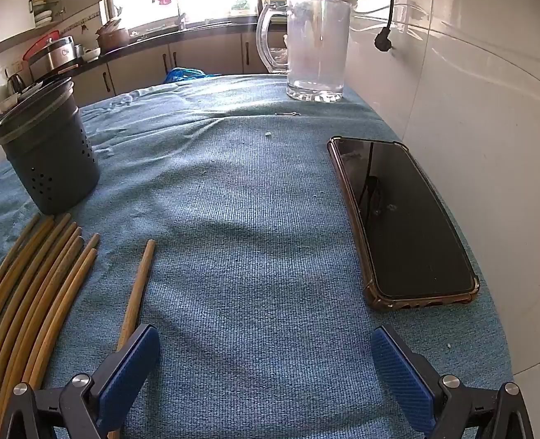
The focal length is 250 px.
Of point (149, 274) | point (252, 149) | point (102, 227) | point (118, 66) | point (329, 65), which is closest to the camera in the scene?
point (149, 274)

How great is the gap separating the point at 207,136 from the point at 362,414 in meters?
0.245

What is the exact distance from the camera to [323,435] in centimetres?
7.4

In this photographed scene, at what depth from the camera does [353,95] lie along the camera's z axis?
33.6cm

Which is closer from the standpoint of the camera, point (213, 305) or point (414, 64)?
point (213, 305)

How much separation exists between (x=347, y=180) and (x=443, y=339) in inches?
4.86

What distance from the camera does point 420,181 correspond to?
0.176 m

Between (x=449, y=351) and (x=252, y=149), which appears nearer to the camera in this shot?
(x=449, y=351)

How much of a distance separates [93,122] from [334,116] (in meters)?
0.354

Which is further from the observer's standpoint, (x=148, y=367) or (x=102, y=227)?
(x=102, y=227)

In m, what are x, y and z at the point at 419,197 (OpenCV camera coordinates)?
(0.110, -0.019, 0.163)

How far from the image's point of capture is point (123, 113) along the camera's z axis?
312mm

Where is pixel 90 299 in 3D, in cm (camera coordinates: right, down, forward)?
(-10.5, 4.3, 11.5)

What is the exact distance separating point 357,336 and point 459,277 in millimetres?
76

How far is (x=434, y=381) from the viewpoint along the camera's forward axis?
5.7 cm

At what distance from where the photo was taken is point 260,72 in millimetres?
1168

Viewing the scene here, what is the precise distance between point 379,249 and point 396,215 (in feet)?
0.111

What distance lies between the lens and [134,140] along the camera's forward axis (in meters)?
0.240

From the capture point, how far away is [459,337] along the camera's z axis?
0.326ft

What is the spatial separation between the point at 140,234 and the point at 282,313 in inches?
4.05

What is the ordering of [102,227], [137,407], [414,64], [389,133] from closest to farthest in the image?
1. [137,407]
2. [102,227]
3. [389,133]
4. [414,64]

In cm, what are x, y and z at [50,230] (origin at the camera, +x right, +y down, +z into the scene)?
(-18.6, 0.1, 15.5)

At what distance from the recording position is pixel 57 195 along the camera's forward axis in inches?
6.15
